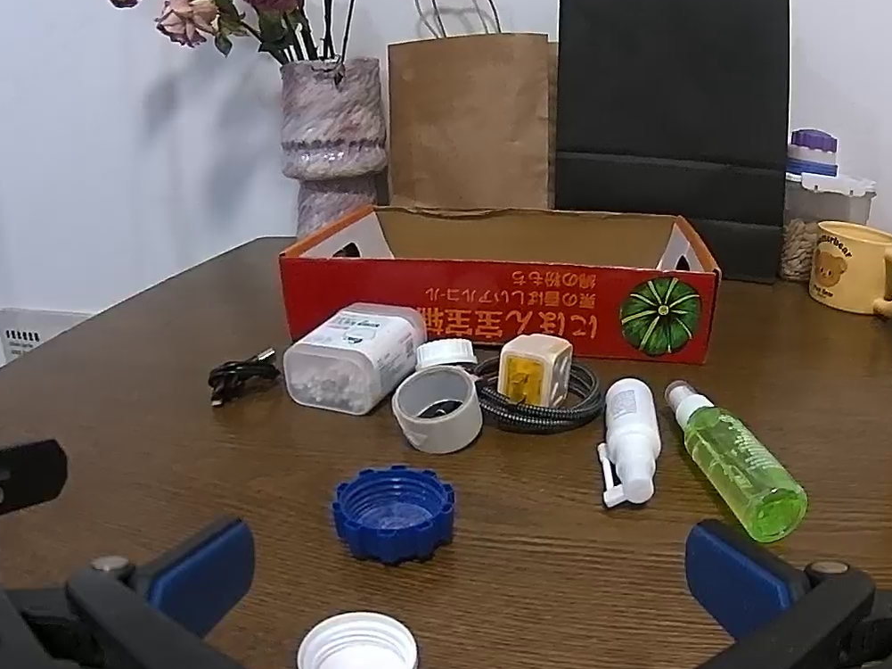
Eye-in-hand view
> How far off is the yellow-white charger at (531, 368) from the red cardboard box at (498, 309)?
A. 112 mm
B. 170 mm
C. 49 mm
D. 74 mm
A
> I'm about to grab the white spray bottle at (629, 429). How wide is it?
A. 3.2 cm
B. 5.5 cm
A
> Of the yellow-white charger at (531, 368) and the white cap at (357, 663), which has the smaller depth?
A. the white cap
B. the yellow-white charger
A
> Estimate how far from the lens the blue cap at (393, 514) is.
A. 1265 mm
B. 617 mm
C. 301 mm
C
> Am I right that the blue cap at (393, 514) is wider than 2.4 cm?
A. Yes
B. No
A
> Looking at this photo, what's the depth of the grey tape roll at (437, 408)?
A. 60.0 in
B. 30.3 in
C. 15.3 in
C
